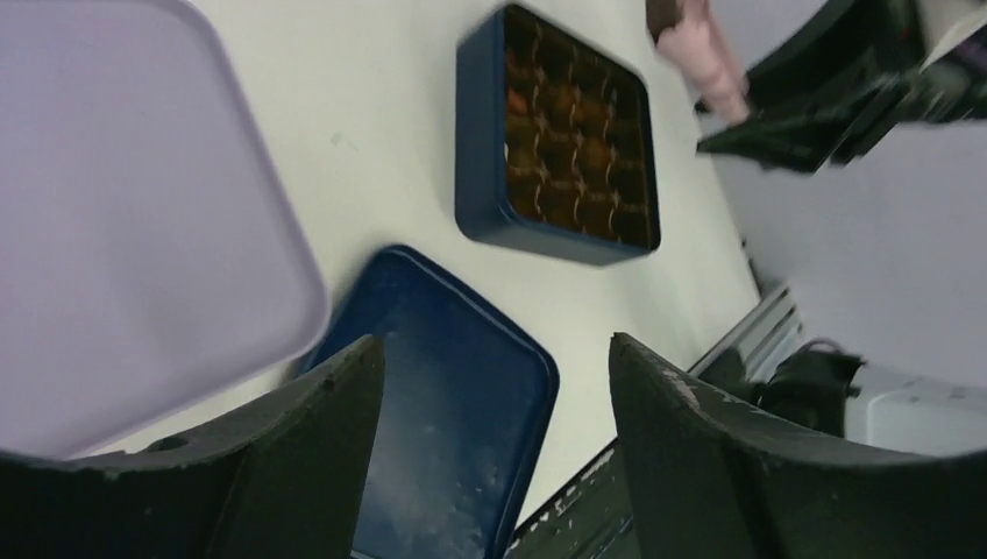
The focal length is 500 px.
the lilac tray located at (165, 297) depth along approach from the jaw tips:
7.9 cm
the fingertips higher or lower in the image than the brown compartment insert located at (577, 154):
lower
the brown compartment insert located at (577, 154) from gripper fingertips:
31.4 cm
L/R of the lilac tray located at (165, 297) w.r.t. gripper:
left
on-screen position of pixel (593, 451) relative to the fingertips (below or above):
below
